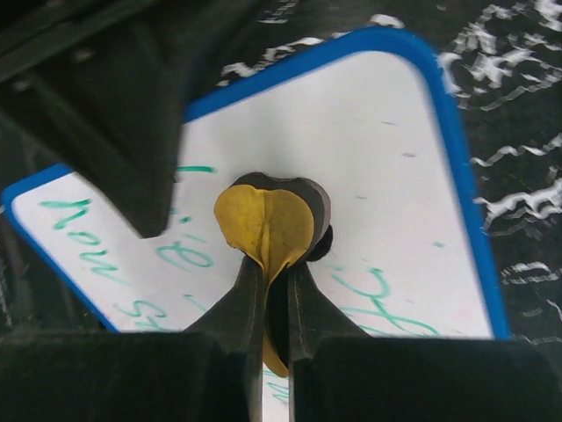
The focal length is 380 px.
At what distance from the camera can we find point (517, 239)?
0.923 ft

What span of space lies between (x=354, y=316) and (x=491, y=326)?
5.3cm

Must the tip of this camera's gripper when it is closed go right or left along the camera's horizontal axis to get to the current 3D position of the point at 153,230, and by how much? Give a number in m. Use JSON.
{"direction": "left", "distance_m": 0.047}

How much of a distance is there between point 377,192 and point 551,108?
0.719 feet

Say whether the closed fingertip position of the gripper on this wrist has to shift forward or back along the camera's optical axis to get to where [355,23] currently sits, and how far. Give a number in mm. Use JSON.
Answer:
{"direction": "forward", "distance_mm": 101}

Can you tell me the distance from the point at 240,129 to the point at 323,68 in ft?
0.115

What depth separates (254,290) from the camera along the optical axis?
0.104 m

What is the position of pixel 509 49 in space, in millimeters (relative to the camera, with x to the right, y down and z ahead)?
(155, -109, 256)

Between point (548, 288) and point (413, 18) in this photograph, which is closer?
point (413, 18)

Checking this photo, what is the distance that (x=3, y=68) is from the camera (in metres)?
0.109

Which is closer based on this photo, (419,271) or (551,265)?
(419,271)

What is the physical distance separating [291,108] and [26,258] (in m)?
0.257

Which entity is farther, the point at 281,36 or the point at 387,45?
the point at 281,36

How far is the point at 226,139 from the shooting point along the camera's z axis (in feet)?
0.434

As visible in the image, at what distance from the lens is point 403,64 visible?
10.3 cm

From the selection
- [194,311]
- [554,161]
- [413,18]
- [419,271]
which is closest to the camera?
[419,271]

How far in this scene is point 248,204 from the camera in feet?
0.395

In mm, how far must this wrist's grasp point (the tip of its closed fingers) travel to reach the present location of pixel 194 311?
72

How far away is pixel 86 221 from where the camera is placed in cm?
18.0

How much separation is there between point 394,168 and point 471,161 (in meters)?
0.181

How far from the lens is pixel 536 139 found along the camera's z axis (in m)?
0.268

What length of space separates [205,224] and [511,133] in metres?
0.230

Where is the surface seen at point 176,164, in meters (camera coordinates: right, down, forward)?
(-0.038, -0.017, 0.138)

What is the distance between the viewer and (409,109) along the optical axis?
0.109m

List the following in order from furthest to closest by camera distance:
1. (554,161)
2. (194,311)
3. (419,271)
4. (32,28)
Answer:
1. (554,161)
2. (194,311)
3. (419,271)
4. (32,28)

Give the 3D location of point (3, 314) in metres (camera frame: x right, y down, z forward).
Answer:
(-0.207, 0.077, 0.282)

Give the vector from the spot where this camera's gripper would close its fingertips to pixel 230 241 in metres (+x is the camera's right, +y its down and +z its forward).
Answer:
(-0.010, -0.009, -0.025)
